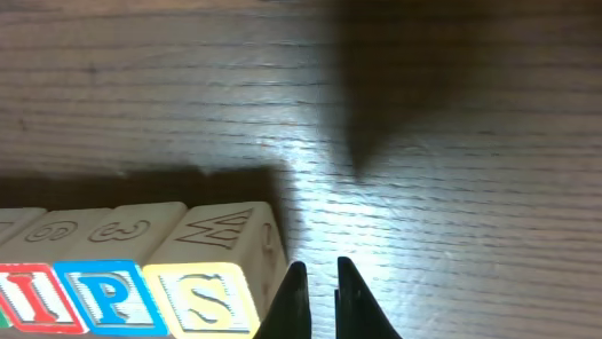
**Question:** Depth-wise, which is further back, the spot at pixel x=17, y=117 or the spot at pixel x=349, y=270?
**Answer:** The spot at pixel x=17, y=117.

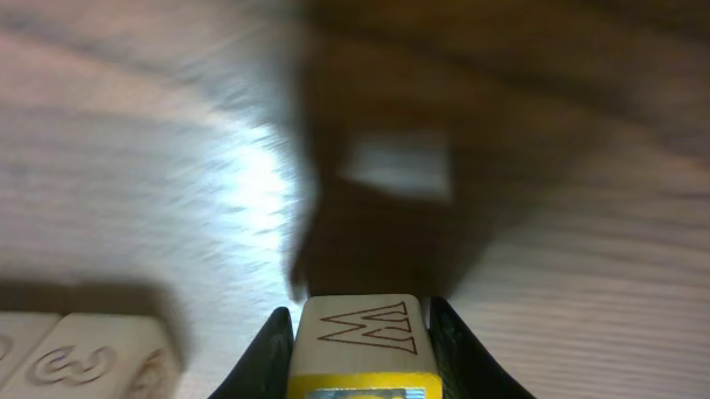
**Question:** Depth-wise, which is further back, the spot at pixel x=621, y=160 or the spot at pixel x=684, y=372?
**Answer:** The spot at pixel x=684, y=372.

